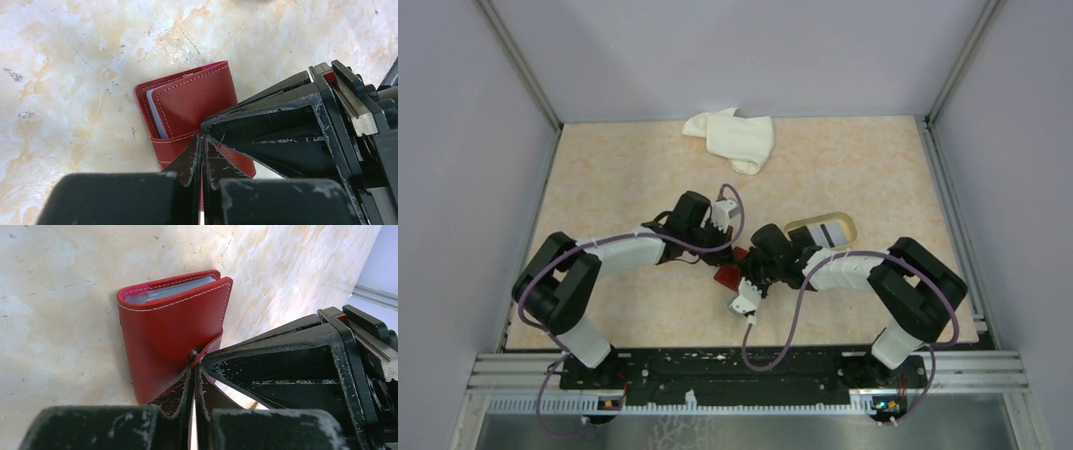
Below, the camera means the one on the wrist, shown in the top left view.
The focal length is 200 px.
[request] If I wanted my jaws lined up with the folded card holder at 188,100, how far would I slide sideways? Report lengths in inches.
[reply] Left: 0.4in
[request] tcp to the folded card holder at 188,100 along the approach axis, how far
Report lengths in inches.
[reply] 0.8in
